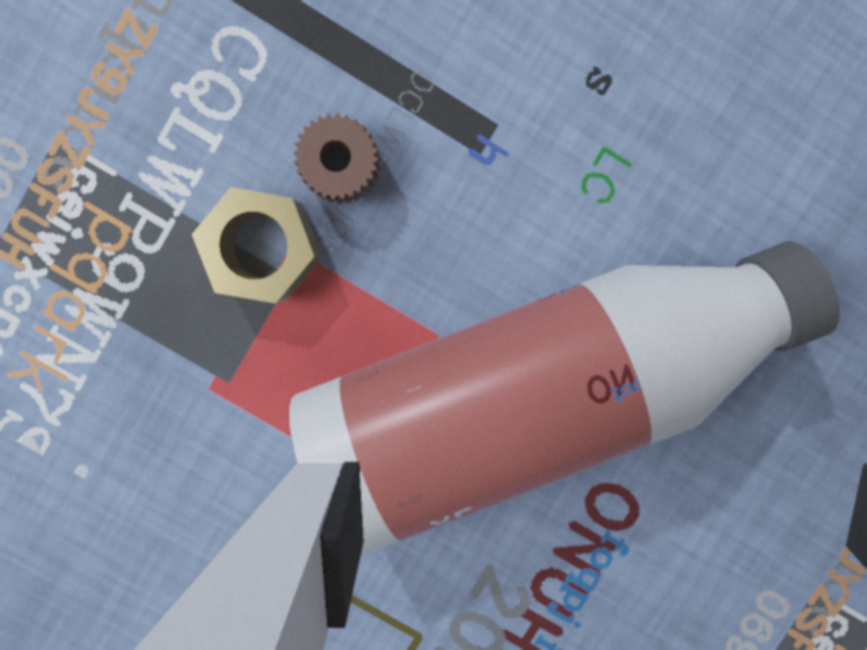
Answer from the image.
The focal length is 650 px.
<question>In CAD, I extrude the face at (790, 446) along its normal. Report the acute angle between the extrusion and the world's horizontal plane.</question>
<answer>90°</answer>
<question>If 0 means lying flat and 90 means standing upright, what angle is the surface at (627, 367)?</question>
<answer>9°</answer>
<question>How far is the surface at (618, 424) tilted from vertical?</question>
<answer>67°</answer>
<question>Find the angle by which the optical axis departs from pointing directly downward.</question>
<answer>6°</answer>
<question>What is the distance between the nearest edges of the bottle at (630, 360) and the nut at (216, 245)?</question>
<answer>0.03 m</answer>
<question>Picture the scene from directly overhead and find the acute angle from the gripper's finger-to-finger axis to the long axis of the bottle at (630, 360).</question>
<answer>21°</answer>
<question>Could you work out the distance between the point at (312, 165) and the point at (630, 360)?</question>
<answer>0.11 m</answer>
